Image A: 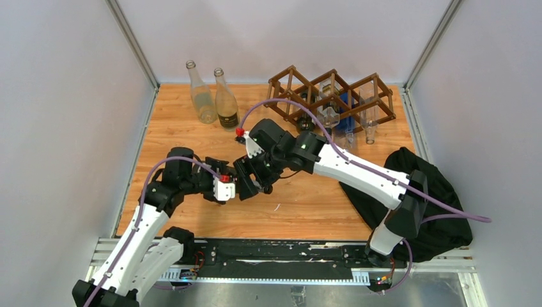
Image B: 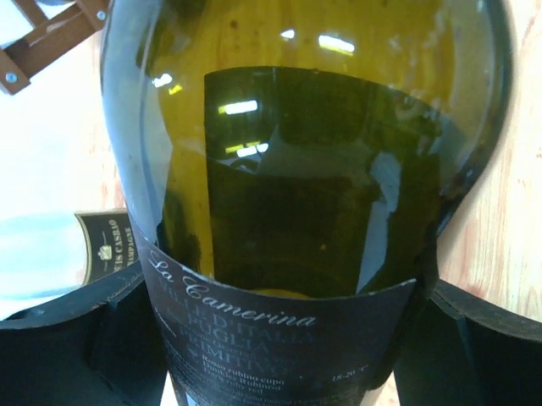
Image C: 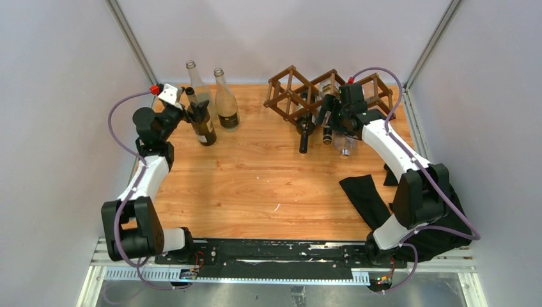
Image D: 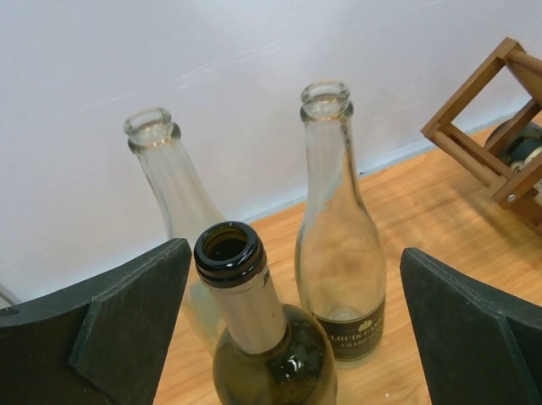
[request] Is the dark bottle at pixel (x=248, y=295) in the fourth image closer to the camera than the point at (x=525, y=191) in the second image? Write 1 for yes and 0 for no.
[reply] 1
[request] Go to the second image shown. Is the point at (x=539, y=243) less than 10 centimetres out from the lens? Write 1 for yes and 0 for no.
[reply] 0
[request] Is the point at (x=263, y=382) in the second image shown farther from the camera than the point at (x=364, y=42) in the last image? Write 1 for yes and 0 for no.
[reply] 0
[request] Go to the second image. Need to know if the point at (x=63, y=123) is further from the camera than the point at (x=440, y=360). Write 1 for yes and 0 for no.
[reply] 1
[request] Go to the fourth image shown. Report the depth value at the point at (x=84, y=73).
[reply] Approximately 40.0 centimetres
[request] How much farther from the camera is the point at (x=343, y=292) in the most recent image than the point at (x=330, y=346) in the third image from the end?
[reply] 22.1 centimetres
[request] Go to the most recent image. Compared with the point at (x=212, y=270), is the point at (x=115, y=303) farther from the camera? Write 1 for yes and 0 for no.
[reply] 0
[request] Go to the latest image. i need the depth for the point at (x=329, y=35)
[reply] Approximately 46.9 centimetres
